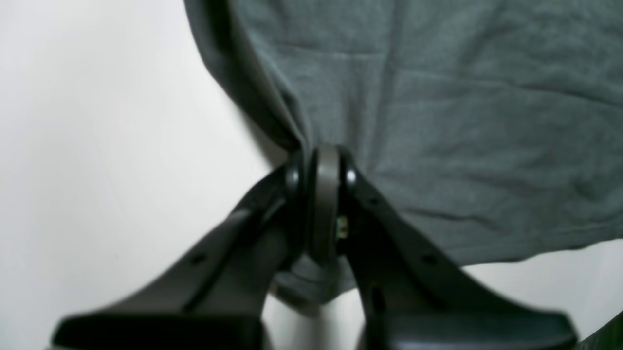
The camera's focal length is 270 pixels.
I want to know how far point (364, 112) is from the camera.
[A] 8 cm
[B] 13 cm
B

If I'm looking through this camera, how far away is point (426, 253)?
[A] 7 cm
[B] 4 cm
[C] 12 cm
A

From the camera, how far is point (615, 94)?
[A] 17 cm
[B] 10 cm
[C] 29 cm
A

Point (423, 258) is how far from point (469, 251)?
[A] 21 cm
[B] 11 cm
B

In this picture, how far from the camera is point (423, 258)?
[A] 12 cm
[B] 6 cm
B

